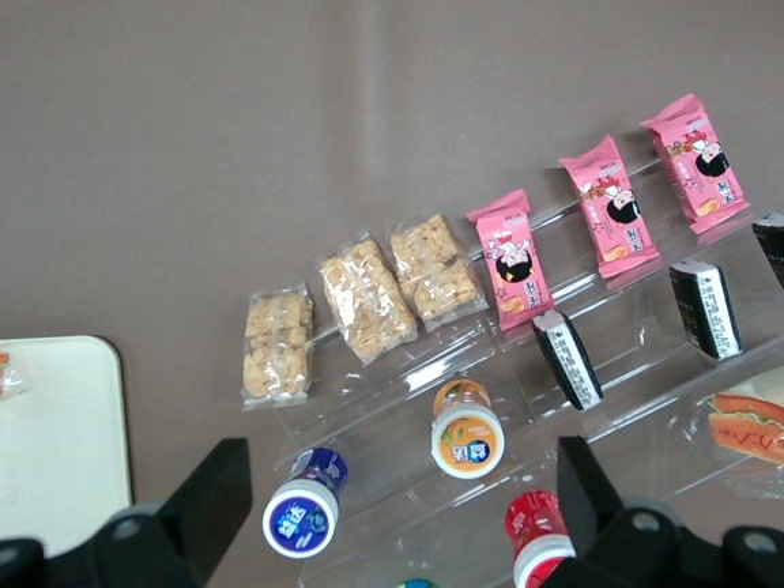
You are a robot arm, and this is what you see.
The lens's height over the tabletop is 56 centimeters.
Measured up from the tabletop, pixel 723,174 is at 6 centimeters.
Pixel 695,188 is 6 centimeters above the tabletop.
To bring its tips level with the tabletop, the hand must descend 40 centimeters.
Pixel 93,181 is 0 centimeters above the tabletop.
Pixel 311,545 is 17 centimeters above the tabletop.
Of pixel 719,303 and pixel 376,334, pixel 719,303 is higher.
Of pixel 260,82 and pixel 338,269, pixel 260,82 is lower.
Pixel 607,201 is 6 centimeters above the tabletop.
